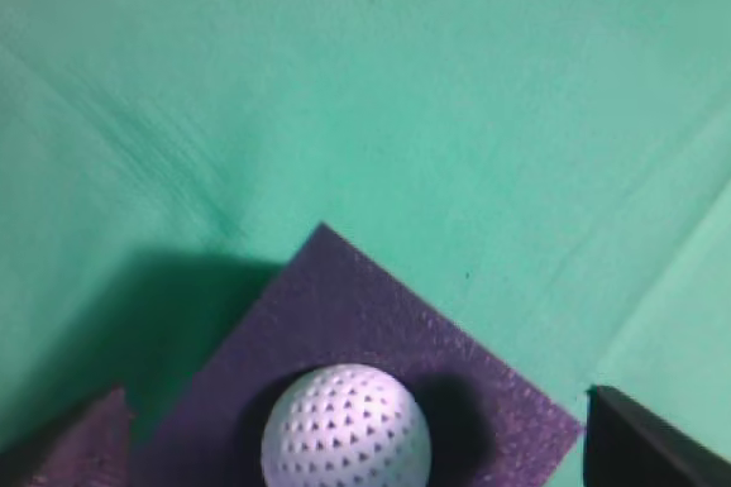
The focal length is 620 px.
[INFO] the dark foam cube side relative to gripper (left/right): Right
[INFO] pre-approach end effector alignment for the white dimpled ball: 1 mm to the left, 26 mm down
[INFO] fingertips to the dark foam cube along approach axis: 28 mm
